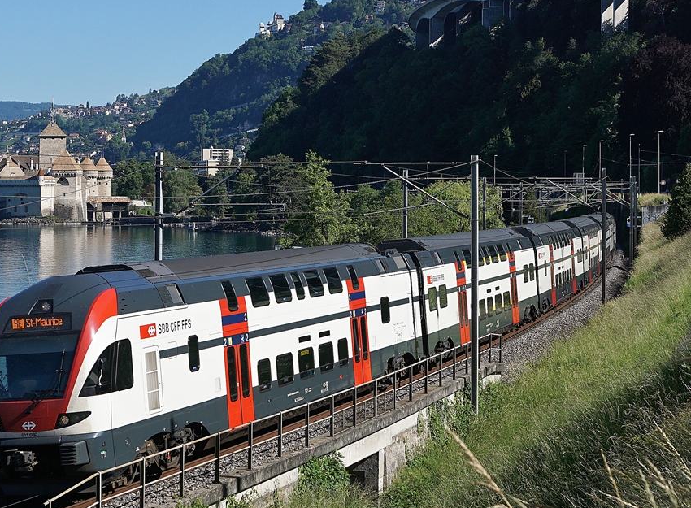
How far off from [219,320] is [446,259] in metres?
11.5

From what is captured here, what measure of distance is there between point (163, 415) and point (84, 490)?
5.81ft

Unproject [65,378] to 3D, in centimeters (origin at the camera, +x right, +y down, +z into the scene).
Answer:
(-406, 180, 1353)

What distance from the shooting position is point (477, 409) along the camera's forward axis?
23.6 meters

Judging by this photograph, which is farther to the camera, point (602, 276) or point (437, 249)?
point (602, 276)

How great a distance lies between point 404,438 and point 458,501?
6067 mm

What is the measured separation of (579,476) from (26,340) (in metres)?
8.17

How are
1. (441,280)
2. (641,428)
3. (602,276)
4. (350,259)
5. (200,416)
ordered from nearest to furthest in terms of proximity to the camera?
(641,428) < (200,416) < (350,259) < (441,280) < (602,276)

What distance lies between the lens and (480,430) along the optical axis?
2257 centimetres

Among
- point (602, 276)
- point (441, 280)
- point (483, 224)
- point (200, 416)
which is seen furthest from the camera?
point (483, 224)

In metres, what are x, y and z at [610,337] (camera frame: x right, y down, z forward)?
(7.73, 2.45, 27.47)

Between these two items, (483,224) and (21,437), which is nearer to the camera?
(21,437)

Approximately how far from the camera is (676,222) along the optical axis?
5373cm

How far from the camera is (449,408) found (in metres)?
23.2

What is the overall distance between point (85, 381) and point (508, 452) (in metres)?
8.26

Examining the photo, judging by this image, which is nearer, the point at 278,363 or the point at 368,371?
the point at 278,363

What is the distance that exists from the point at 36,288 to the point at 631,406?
9.16 m

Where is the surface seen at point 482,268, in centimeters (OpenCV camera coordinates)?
(427, 46, 2923)

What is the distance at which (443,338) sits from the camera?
86.2ft

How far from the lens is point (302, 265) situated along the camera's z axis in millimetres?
19621

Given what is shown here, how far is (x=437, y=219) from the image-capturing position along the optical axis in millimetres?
69689

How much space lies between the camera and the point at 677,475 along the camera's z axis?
29.6ft

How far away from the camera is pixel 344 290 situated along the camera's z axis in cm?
2063
